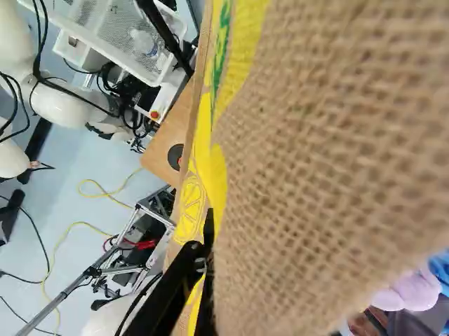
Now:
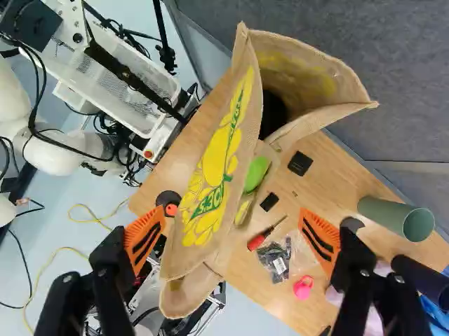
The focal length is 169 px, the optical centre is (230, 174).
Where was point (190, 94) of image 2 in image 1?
[195, 47]
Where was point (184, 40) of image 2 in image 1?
out of view
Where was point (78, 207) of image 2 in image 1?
[87, 182]
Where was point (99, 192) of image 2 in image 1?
[107, 167]
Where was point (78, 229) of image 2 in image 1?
[90, 205]
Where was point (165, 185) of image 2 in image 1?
[176, 139]
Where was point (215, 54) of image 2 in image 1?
out of view
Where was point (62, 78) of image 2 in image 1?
[64, 26]
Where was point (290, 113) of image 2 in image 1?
hidden
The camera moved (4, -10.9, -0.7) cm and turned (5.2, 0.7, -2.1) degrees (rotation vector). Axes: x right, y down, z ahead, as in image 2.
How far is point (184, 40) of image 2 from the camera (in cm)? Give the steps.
Match in image 1: out of view, so can't triangulate
Estimated depth ~ 70.3 cm
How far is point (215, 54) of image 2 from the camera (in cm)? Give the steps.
Match in image 1: out of view, so can't triangulate
Estimated depth ~ 64.9 cm
